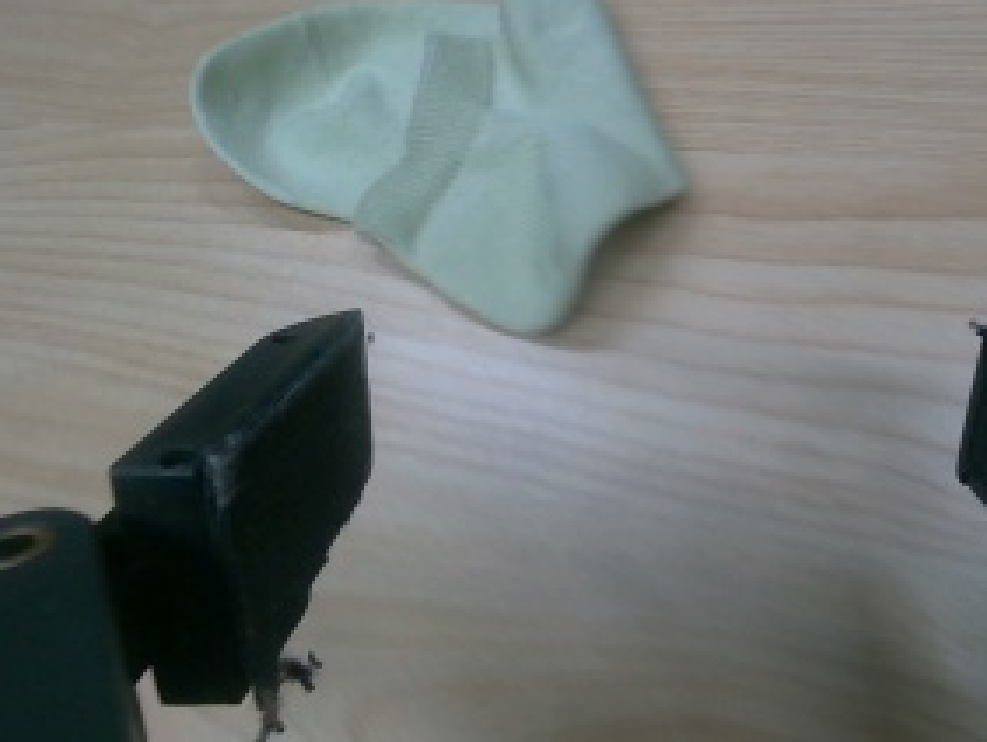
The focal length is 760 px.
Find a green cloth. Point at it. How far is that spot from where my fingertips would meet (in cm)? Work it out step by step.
Where the fingertips would meet: at (650, 365), depth ≈ 11.2 cm
Green cloth: at (446, 120), depth ≈ 20.5 cm
Forward = object depth - fingertip depth = 20.5 - 11.2 = 9.3 cm
Right of the fingertips ≈ -4.8 cm
Down from the fingertips ≈ -6.1 cm
Total distance = √(forward² + right² + down²) = √(9.3² + (-4.8)² + (-6.1)²) = 12.1 cm
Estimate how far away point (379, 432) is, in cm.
15.5
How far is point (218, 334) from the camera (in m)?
0.179
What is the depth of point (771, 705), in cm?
11.6
